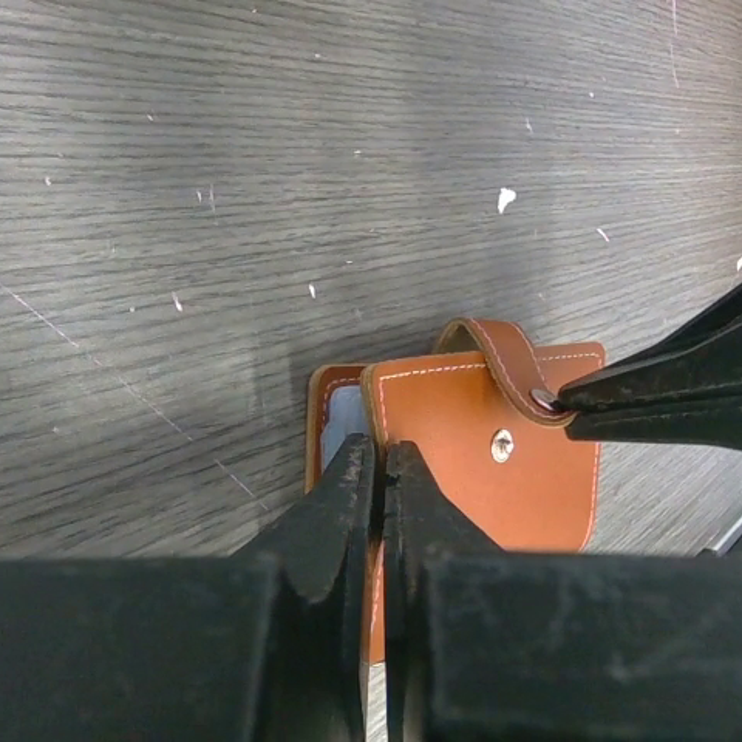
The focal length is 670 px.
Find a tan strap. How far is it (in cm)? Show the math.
Pixel: (489, 336)
Edge pixels: (451, 321), (554, 395)
Span in pixels = sqrt((554 - 451)**2 + (395 - 321)**2) = 127 px
Actual span ~ 3.3 cm
Distance from the camera = focal length * actual span / span in pixels = 670 * 3.3 / 127 = 17.4 cm
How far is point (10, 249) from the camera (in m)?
0.111
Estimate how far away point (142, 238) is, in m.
0.127
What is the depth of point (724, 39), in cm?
32.6
